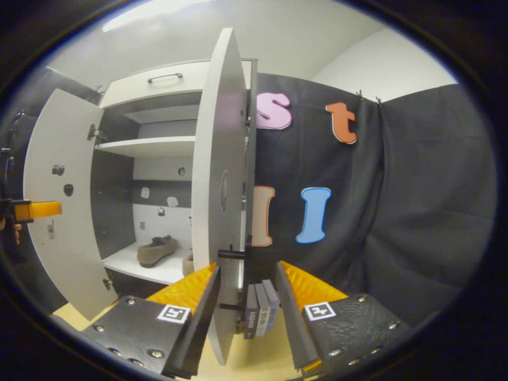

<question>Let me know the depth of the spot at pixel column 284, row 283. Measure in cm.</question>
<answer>10.3 cm</answer>
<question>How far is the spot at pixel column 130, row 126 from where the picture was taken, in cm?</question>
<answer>54.5 cm</answer>
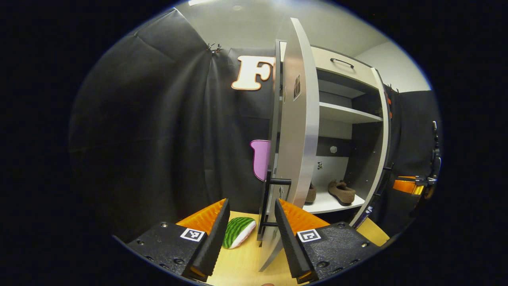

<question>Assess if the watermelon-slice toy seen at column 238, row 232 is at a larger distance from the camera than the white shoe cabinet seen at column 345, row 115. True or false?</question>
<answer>true</answer>
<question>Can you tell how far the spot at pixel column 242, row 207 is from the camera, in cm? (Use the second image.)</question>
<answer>81.2 cm</answer>
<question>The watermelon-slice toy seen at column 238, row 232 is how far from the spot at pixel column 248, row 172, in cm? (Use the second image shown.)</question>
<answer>45.4 cm</answer>
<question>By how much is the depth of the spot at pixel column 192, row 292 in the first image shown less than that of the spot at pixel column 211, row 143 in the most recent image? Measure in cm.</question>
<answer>67.3 cm</answer>
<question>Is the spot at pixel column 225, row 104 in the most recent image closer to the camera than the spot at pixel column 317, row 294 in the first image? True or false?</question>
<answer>false</answer>
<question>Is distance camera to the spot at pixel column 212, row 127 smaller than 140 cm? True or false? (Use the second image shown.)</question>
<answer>true</answer>
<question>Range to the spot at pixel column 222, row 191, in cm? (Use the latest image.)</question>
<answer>80.0 cm</answer>
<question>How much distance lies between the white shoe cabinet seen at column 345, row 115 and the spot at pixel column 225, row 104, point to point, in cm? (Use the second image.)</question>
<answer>65.8 cm</answer>
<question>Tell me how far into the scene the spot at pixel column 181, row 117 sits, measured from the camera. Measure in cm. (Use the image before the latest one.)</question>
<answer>57.9 cm</answer>
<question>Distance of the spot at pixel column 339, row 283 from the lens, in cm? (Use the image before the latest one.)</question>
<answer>83.5 cm</answer>
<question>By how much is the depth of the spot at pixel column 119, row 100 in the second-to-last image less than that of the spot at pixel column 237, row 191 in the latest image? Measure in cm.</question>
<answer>44.3 cm</answer>
